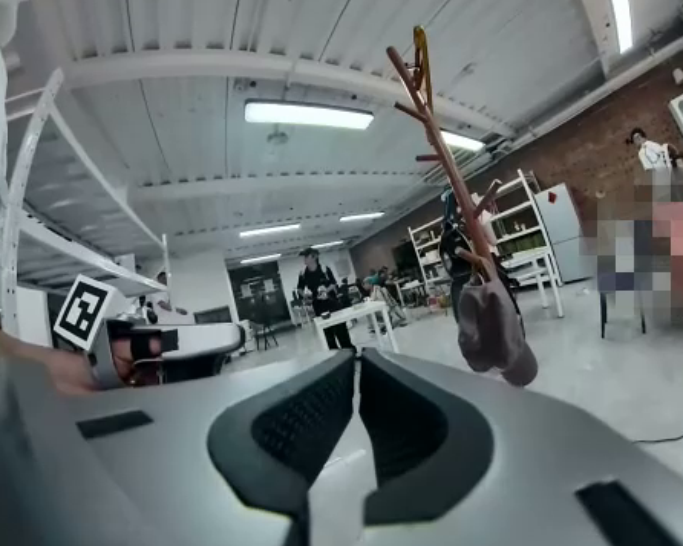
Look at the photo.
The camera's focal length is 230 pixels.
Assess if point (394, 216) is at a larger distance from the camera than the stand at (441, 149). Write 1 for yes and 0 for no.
1

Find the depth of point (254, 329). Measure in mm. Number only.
5614

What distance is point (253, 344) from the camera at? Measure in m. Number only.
5.674

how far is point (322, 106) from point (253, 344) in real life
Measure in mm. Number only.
5534

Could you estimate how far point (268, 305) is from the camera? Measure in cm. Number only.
553.8

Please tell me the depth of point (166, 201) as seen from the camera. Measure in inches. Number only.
115.7

